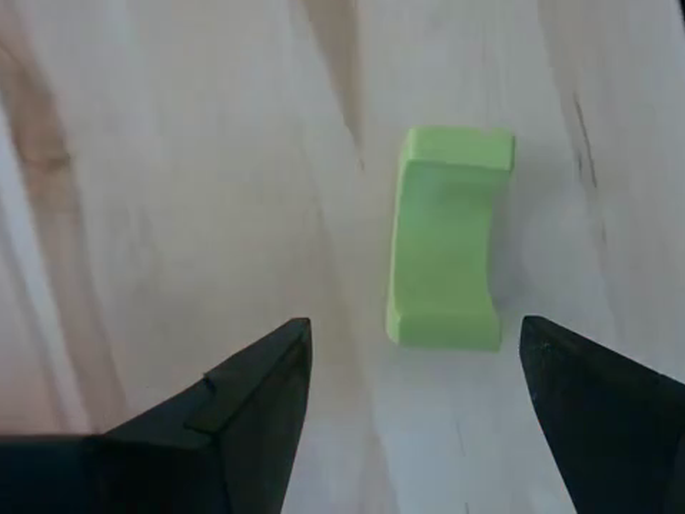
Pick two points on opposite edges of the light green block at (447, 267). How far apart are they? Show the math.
True size ≈ 6.3 cm
Opposite edges: (442, 347), (458, 128)
Apparent size = √((458 − 442)² + (347 − 128)²) = 220 px
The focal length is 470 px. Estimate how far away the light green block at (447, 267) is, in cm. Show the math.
Distance = focal length × true size ÷ apparent size = 470 × 6.3 ÷ 220 = 13.5 cm
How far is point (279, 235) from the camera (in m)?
0.153
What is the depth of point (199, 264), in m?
0.151
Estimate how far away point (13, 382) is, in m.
0.146
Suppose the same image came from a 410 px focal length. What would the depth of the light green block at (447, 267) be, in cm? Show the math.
Distance = focal length × true size ÷ apparent size = 410 × 6.3 ÷ 220 = 11.7 cm
